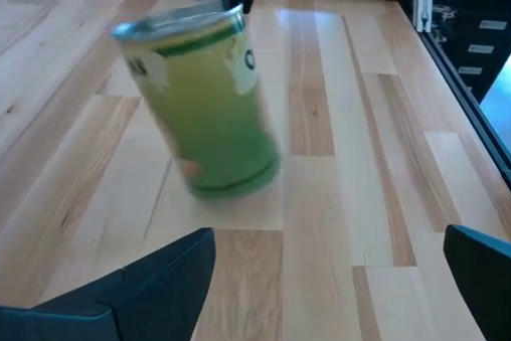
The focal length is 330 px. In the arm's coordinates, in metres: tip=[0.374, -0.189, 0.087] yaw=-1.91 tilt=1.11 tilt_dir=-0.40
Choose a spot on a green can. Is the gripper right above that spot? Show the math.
Green can: pixel (201, 106)
Spot straight below the gripper: (299, 337)
Offset right in the image ~ -0.061 m
Offset up in the image ~ 0.087 m
Image right, in the arm's axes = (cos(yaw), sin(yaw)) = (cos(-1.91), sin(-1.91)) = (-0.333, -0.943)
Image up, in the arm's axes = (-sin(yaw), cos(yaw)) = (0.943, -0.333)
Move = offset right * image right + offset up * image up = -0.061 * (-0.333, -0.943) + 0.087 * (0.943, -0.333) = (0.102, 0.029) m
Goal = tip + move = (0.374, -0.189) + (0.102, 0.029) = (0.476, -0.160) m
Distance to move = sqrt(0.102**2 + 0.029**2) = 0.106 m
Lined up (within 0.02 m)? 0.106 >= 0.02, so no
